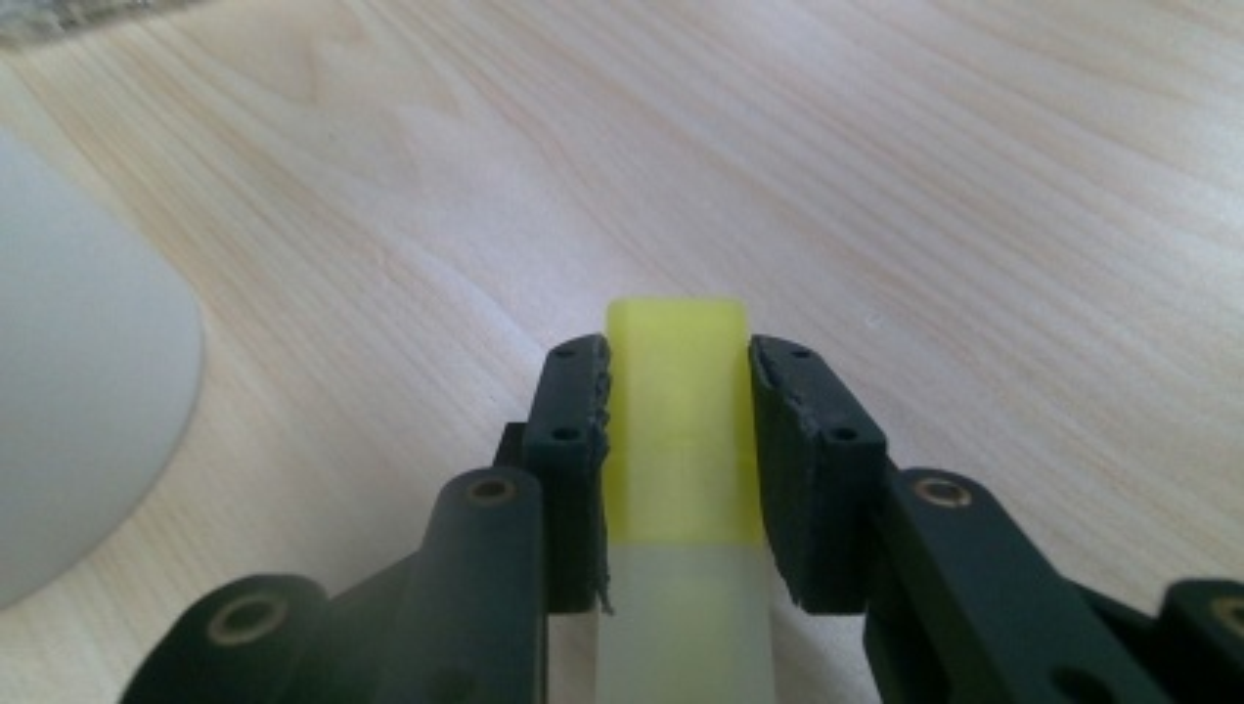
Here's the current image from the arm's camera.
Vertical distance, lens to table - 11.2 centimetres
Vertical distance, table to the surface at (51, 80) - 0.0 centimetres
